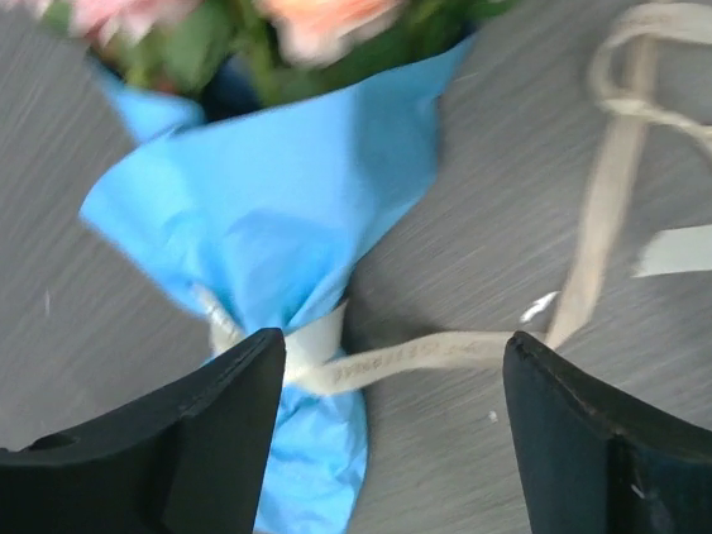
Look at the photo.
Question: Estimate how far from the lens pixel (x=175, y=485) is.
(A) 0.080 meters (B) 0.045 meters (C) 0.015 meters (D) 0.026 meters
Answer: A

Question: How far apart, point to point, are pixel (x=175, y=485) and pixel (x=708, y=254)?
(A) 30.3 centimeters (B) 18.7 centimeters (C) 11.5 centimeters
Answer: A

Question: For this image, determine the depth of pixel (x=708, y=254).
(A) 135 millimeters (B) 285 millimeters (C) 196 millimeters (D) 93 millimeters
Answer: B

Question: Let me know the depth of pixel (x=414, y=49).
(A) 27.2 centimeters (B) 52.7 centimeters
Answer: A

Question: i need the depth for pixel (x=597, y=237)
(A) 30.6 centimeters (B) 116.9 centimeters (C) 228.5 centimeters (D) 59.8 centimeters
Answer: A

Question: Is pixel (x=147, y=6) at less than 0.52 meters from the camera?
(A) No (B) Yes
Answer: B

